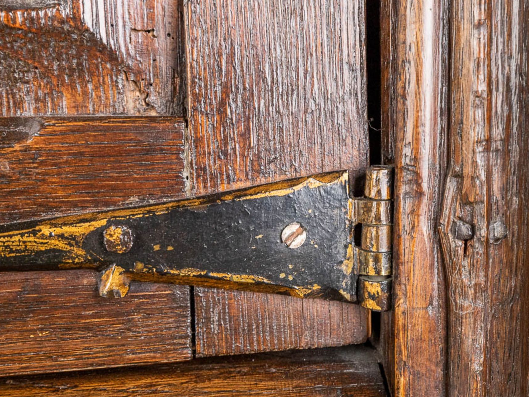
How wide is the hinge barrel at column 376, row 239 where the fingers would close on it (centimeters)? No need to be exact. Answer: 1
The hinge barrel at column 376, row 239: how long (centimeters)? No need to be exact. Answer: 5
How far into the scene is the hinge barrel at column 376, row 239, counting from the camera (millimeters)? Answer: 218
